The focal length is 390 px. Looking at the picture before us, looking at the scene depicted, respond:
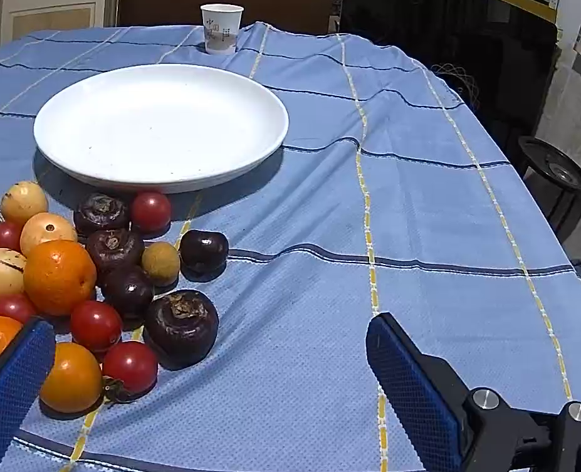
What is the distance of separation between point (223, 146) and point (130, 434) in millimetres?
280

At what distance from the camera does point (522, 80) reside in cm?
138.0

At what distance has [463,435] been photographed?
66 millimetres

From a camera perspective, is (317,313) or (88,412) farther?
(317,313)

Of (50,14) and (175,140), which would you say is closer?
(175,140)

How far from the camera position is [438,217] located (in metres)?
0.350

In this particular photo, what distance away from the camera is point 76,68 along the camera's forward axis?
0.508m

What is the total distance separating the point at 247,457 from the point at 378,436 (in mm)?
72

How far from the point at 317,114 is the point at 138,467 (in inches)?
16.92

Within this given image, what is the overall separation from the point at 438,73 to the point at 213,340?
149.8 cm

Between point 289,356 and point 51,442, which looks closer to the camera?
point 51,442

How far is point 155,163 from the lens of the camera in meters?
0.333

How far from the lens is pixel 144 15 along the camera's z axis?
4.147 feet

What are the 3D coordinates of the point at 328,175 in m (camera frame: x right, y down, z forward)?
(0.037, -0.056, 0.364)

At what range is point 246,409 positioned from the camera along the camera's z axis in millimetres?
193

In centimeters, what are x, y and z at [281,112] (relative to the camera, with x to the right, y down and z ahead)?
(-0.7, -12.8, 38.9)

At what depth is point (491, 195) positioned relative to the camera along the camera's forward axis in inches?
15.27
